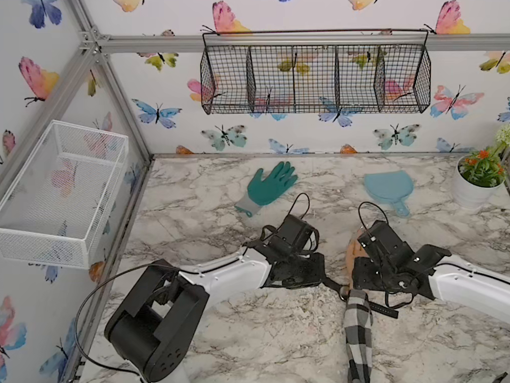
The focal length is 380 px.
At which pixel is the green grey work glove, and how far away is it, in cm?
(261, 192), 113.5 cm
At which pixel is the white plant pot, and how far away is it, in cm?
(479, 182), 103.1 cm
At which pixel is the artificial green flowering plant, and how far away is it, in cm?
(476, 167), 97.4 cm
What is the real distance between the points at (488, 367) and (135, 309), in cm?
74.3
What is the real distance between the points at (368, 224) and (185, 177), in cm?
58.2
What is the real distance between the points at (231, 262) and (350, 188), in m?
0.626
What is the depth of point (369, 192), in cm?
112.1
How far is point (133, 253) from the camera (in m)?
1.010
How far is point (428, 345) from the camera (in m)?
0.858
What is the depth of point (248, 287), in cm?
62.9
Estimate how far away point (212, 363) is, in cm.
83.3
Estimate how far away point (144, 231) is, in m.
1.061
